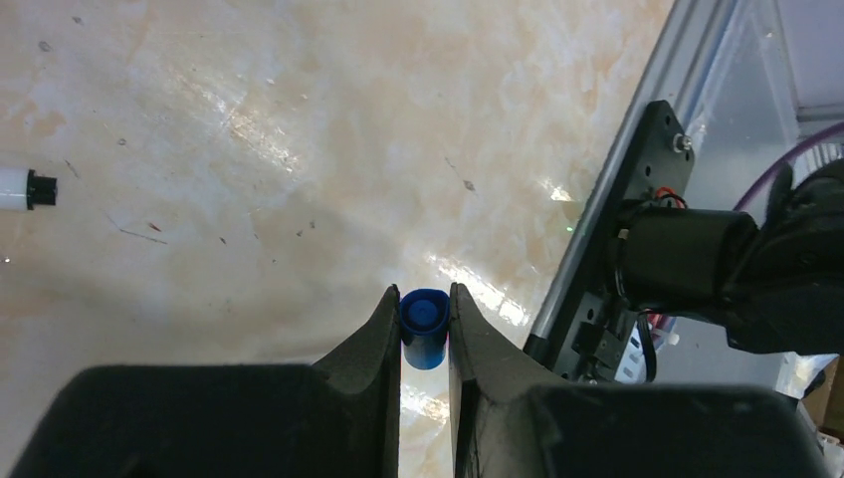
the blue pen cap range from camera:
12.6 cm
